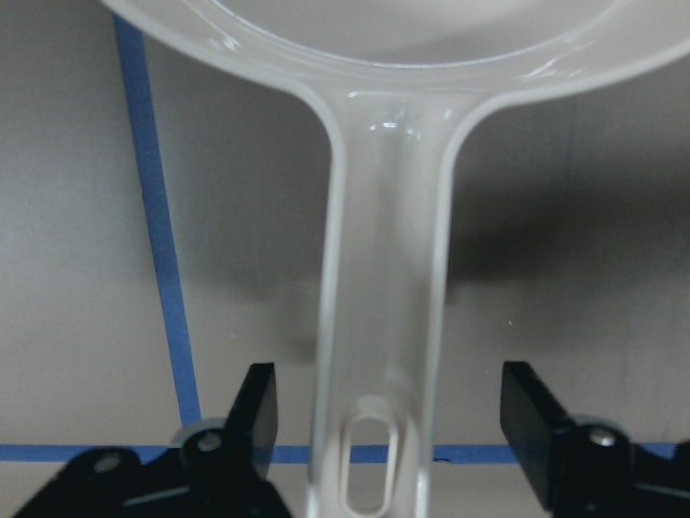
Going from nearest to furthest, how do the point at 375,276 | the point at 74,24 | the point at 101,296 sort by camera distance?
the point at 375,276 → the point at 74,24 → the point at 101,296

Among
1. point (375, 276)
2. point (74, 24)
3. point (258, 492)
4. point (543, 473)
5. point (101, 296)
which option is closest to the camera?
point (258, 492)

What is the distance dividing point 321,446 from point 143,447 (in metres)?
0.135

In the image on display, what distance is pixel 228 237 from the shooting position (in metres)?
0.202

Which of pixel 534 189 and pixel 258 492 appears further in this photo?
pixel 534 189

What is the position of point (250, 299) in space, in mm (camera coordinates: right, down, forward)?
(-43, 17, 209)

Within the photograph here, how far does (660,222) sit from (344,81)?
5.34 inches

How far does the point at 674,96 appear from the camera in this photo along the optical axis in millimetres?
180

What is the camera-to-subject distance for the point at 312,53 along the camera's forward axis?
175 mm

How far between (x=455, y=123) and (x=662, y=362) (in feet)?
0.483

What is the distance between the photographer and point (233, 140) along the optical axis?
190 millimetres

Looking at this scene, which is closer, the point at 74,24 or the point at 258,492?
the point at 258,492

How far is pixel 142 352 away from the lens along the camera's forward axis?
0.218 m

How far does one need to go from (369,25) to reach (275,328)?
12.2 cm

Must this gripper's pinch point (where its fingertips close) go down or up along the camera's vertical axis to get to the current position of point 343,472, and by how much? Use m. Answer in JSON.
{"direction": "down", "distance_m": 0.023}

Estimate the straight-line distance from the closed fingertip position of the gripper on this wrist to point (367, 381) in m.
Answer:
0.017

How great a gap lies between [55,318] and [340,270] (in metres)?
0.147

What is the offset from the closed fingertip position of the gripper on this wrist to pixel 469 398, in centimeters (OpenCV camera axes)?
(3.9, 2.2, 5.9)

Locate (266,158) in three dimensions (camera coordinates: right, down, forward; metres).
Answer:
(-0.033, -0.038, 0.192)

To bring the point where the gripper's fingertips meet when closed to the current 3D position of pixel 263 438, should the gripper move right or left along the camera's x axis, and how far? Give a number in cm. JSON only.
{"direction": "left", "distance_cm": 3.4}

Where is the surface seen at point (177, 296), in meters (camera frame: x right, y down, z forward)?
(-0.073, 0.016, 0.210)

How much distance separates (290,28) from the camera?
17.4 cm

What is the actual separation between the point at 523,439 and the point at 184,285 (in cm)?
14.2

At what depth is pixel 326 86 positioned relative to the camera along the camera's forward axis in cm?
14.1

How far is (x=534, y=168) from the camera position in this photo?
0.189 meters

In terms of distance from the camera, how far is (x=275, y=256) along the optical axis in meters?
0.203

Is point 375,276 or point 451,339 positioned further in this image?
point 451,339
